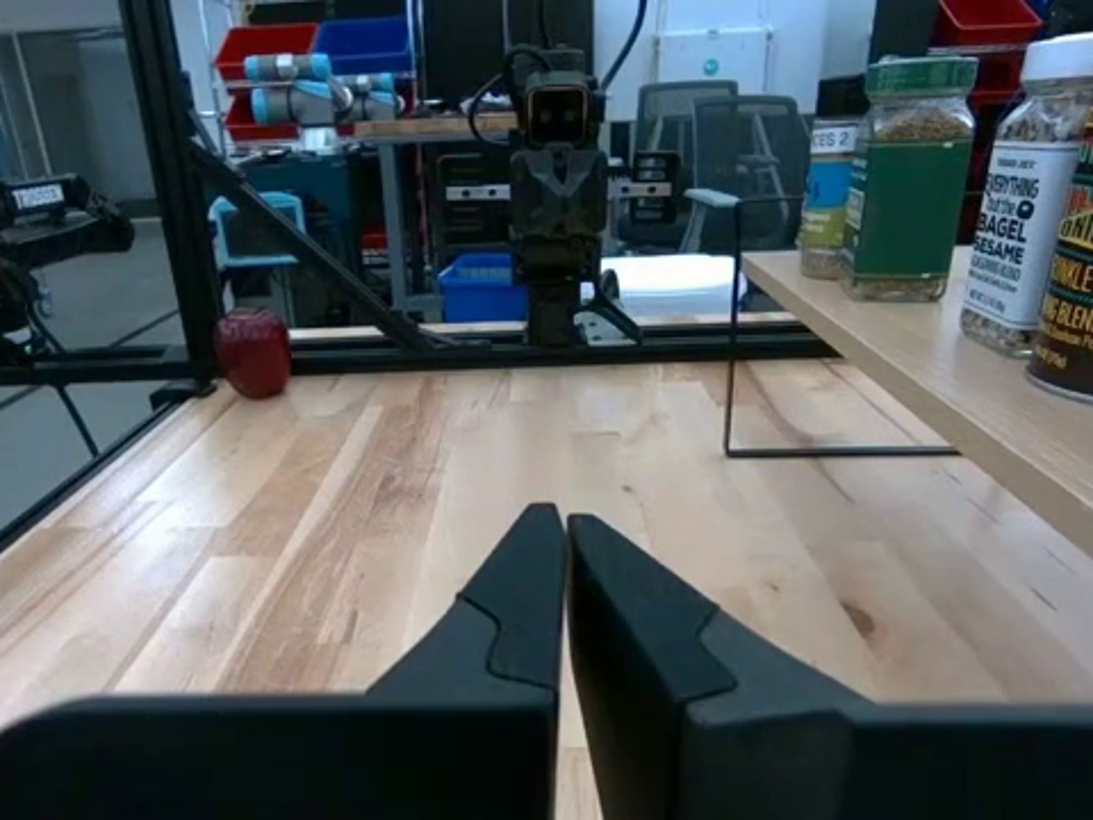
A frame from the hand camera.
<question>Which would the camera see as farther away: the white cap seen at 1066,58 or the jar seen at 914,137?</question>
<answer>The jar</answer>
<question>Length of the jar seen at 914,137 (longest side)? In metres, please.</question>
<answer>Approx. 0.106 m</answer>
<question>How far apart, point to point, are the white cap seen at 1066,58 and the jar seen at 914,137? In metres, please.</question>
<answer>Approx. 0.086 m</answer>
